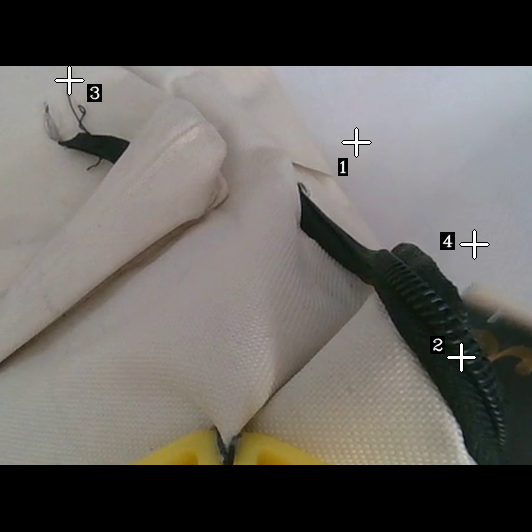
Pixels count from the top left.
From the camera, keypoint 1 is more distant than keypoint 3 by 6.5 cm.
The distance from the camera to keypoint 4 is 32.6 cm.
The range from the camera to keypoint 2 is 8.7 cm.
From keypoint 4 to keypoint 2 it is 25.9 cm.
